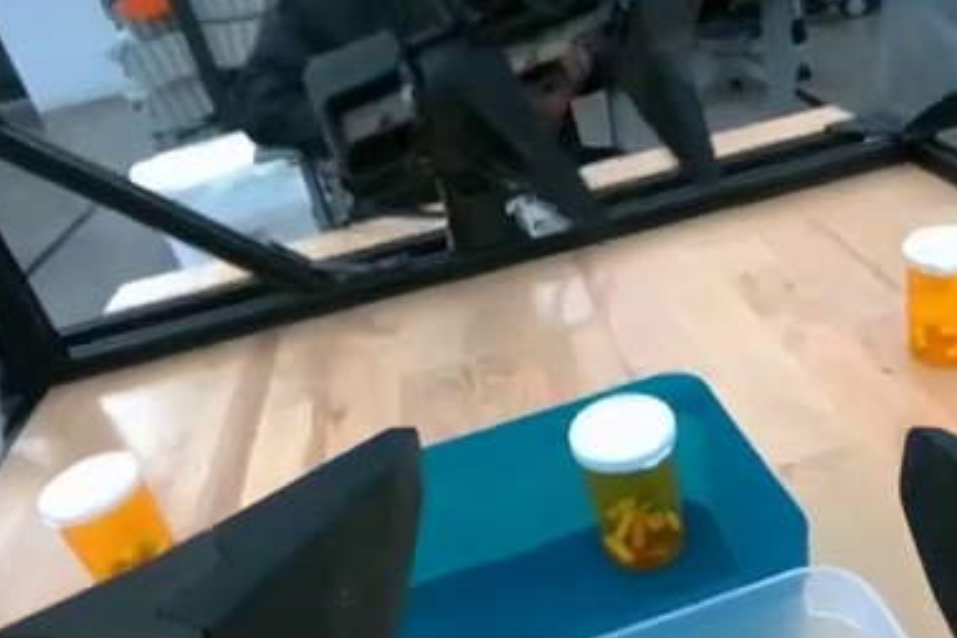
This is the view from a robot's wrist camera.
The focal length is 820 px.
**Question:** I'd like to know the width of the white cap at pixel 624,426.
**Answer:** 4cm

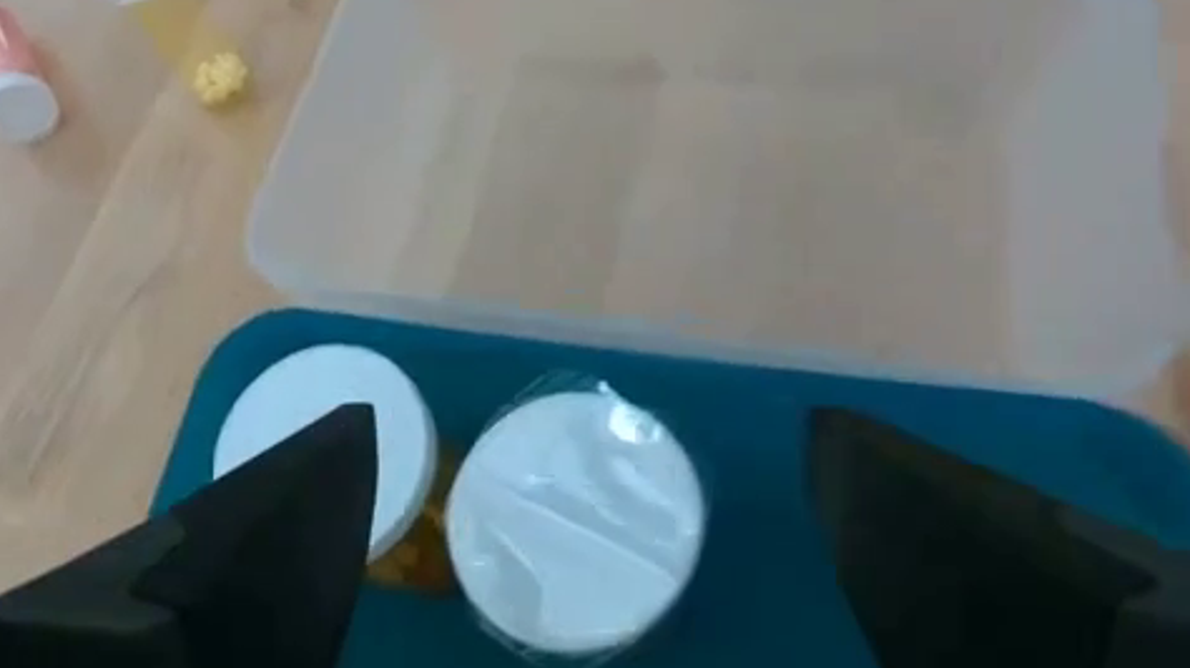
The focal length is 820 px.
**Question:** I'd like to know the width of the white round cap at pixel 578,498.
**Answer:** 4cm

